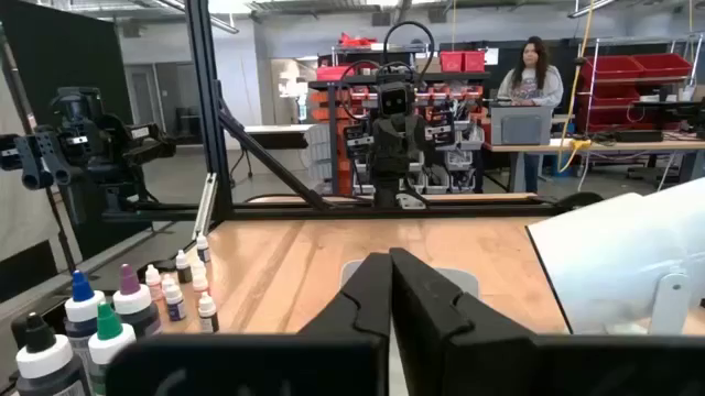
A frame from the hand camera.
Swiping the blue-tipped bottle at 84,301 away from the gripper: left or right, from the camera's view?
left

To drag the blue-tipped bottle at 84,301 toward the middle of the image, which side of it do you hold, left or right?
right

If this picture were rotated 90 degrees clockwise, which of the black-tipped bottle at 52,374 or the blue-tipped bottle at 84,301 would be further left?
the black-tipped bottle

